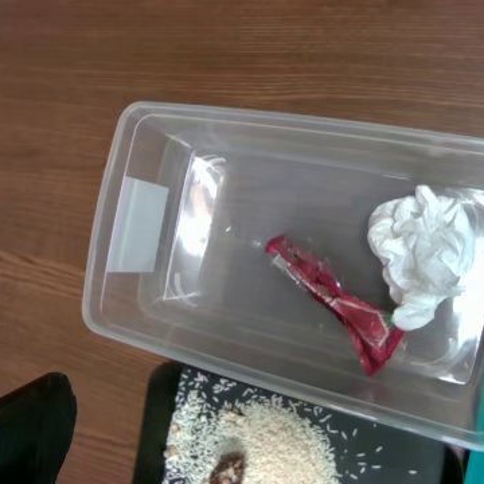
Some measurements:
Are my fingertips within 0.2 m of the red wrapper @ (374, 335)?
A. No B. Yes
A
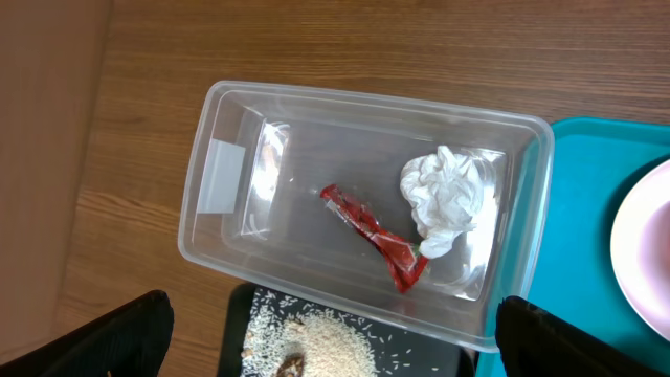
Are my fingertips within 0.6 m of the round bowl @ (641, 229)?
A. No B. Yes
B
